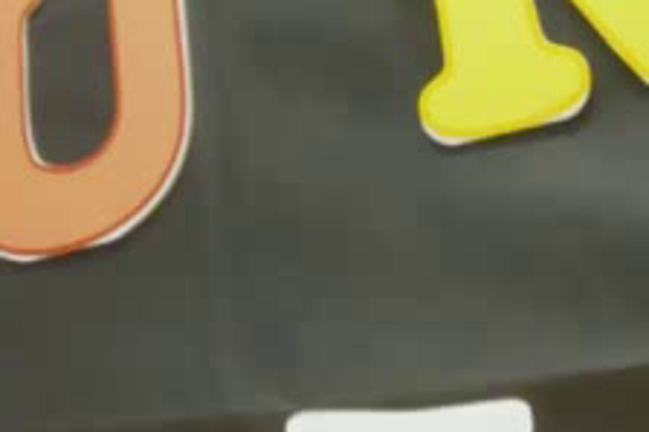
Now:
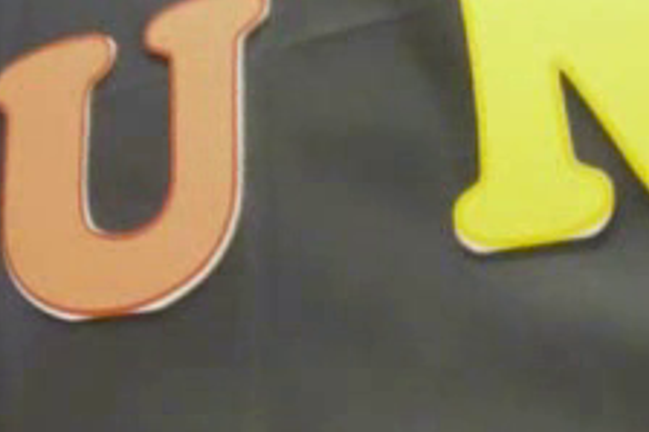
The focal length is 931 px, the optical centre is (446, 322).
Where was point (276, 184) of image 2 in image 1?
[227, 95]
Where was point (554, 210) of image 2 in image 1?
[527, 93]
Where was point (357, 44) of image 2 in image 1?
out of view
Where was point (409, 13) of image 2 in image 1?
out of view
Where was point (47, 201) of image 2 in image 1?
out of view
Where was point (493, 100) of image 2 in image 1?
out of view
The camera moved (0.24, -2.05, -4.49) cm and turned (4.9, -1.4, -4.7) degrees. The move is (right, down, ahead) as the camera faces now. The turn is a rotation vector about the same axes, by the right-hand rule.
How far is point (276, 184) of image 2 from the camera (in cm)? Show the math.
Match in image 1: (227, 95)
Lens distortion: too large to triangulate
Estimated depth ≈ 70.6 cm
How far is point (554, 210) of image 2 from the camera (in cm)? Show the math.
Match in image 1: (527, 93)
Lens distortion: too large to triangulate
Estimated depth ≈ 63.0 cm
